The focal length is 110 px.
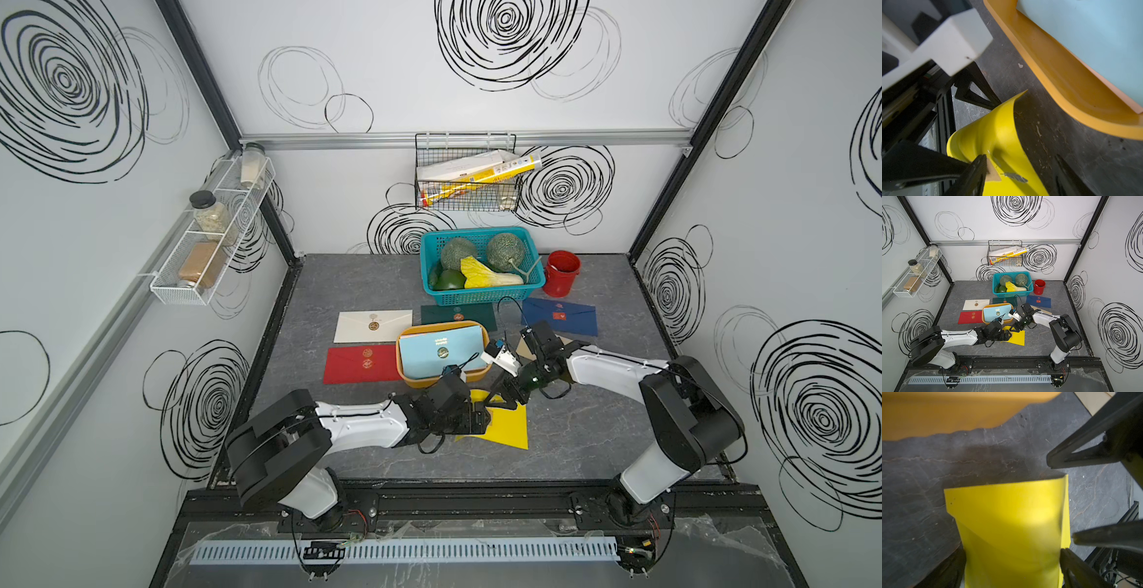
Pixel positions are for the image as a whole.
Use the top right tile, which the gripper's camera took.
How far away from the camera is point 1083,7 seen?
0.337 feet

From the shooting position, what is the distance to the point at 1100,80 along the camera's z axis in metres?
0.110

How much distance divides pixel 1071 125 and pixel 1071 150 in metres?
0.025

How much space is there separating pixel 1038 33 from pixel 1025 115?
0.115 metres

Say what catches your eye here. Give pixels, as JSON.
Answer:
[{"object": "yellow envelope", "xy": [1001, 127]}, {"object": "orange-yellow storage box", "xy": [1060, 81]}]

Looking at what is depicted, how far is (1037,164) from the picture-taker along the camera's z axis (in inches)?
5.32

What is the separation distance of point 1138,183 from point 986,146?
5.35 inches

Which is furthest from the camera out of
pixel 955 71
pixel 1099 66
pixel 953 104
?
pixel 953 104

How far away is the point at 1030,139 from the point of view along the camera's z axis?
0.146 meters

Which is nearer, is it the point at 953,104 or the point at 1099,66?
the point at 1099,66

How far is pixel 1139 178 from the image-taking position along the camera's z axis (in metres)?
0.086

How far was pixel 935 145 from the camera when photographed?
277 millimetres

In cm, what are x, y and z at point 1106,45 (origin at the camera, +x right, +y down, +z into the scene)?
(8.6, -4.5, 9.5)

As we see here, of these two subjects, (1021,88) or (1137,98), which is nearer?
(1137,98)

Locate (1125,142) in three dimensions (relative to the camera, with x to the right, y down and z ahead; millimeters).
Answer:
(103, 39, 94)

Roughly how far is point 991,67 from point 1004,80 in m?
0.046

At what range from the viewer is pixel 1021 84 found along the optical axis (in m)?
0.170

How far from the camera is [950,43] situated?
6.2cm
